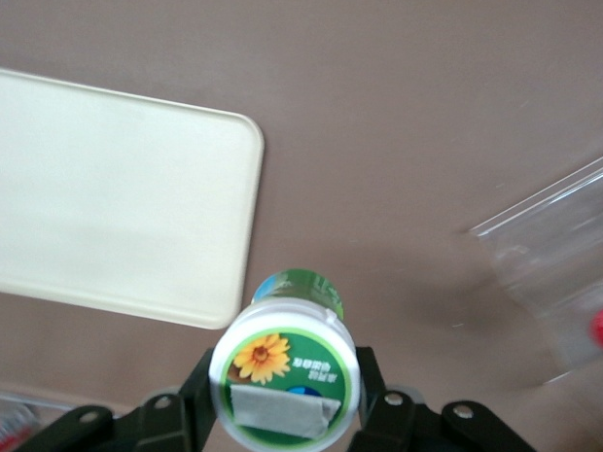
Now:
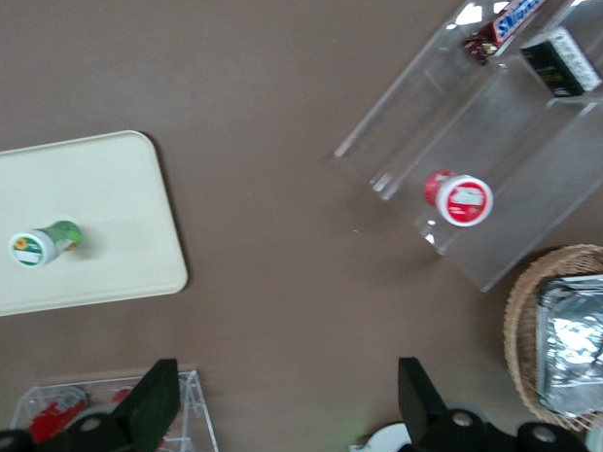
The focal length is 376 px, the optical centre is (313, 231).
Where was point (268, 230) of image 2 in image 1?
[357, 291]
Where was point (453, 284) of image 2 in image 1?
[542, 420]
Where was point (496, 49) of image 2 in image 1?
out of view
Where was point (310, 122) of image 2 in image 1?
[459, 185]
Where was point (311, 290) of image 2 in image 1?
hidden
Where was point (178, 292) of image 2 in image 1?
[215, 329]
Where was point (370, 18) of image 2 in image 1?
[573, 95]
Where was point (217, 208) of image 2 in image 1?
[306, 244]
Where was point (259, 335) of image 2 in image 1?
hidden
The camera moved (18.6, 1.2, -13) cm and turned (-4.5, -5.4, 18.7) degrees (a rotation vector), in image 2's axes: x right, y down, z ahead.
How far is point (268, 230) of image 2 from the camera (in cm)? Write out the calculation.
Match in image 1: (357, 291)
Lens distortion: small
Without the rotation = (357, 291) rotated by (4.5, 5.4, -18.7) degrees = (405, 239)
Parallax in x = 405 - 268 = 137 px
Pixels from centre = 405 - 313 = 92 px
Depth = (focal length * move right - pixels from centre * move ahead) / parallax = (376 * 18.6 - 92 * (-13)) / 137 = (6993.6 - (-1196)) / 137 = 8189.6 / 137 = 59.8 cm
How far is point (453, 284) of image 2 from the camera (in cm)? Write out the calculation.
Match in image 1: (542, 420)
Lens distortion: small
Without the rotation = (542, 420) rotated by (4.5, 5.4, -18.7) degrees = (633, 305)
Parallax in x = 633 - 453 = 180 px
Pixels from centre = 633 - 313 = 320 px
Depth = (focal length * move right - pixels from centre * move ahead) / parallax = (376 * 18.6 - 320 * (-13)) / 180 = (6993.6 - (-4160)) / 180 = 11153.6 / 180 = 62.0 cm
